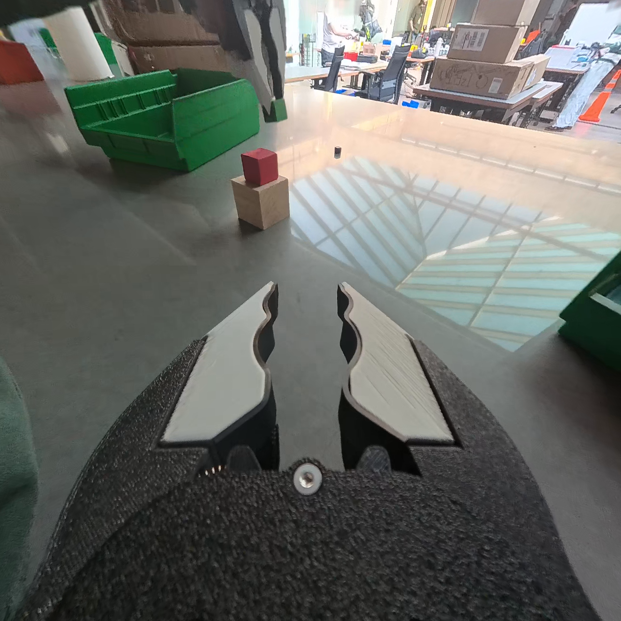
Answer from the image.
- Need to know the nearer one: the spot at (349,208) or the spot at (470,257). Answer in a sentence.
- Between the spot at (349,208) and the spot at (470,257), the lens is nearest to the spot at (470,257).
- Camera distance of the spot at (486,198) (centimeters)? A rough figure will do. Answer in a sentence.
- The spot at (486,198) sits 41 cm from the camera.
- How far off is the spot at (245,401) from whoever took this picture (centimeters)? A rough figure will do. Answer in a sentence.
- The spot at (245,401) is at a depth of 7 cm.
- Verify: the spot at (512,412) has smaller depth from the camera than the spot at (55,276).
- Yep.
- Estimate depth: the spot at (57,414). Give it in centimeters. A rough figure will do. Answer in a sentence.
- From where the picture was taken, the spot at (57,414) is about 18 cm away.
- How far is the spot at (470,257) to the spot at (349,208) (centimeters)? A rough figure will do. Answer in a sentence.
- The segment joining the spot at (470,257) and the spot at (349,208) has a length of 18 cm.
